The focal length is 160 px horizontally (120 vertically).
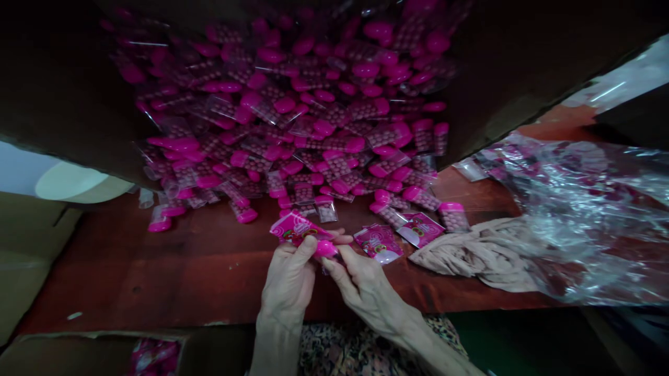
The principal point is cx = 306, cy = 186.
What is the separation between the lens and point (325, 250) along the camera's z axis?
20.2cm

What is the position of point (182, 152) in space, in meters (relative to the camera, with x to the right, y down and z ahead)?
(-0.200, -0.073, 0.265)

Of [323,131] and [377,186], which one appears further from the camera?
[377,186]

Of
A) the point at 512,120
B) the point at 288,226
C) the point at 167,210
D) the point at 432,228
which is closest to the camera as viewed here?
the point at 288,226

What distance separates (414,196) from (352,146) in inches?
6.65

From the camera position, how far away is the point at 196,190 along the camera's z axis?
1.139 ft

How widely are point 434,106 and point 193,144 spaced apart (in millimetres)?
394

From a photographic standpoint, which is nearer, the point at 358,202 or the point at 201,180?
the point at 201,180

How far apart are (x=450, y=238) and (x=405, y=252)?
0.080 m

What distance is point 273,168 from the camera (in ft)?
1.129

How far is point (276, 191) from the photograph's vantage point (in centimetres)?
32.8

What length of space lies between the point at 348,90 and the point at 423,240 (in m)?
0.362

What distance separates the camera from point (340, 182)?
308 millimetres

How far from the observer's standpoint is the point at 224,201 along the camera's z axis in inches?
13.47

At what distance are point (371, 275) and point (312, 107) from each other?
342 mm

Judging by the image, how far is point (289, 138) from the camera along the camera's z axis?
1.033ft

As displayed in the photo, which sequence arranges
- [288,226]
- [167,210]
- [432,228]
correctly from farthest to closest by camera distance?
[167,210]
[432,228]
[288,226]

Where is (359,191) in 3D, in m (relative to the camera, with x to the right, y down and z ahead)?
(0.104, 0.013, 0.326)

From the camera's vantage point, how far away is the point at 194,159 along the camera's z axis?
273 mm

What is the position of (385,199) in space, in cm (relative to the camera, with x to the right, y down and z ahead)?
(14.0, 3.1, 29.2)

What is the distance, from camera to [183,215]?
34.6 centimetres

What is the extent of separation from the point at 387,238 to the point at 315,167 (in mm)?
214

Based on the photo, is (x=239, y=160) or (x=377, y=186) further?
(x=377, y=186)
